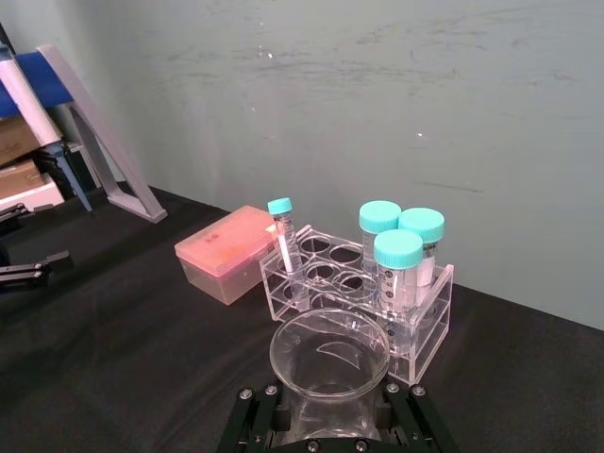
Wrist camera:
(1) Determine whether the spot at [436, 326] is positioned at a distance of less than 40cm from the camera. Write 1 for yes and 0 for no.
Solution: 1
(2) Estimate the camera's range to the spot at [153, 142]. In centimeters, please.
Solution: About 122.6cm
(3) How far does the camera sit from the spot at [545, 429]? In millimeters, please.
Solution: About 263mm
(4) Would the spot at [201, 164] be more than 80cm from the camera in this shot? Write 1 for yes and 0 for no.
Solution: 1
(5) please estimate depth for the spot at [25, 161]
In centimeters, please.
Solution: About 156.3cm
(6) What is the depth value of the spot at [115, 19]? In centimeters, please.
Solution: About 102.4cm
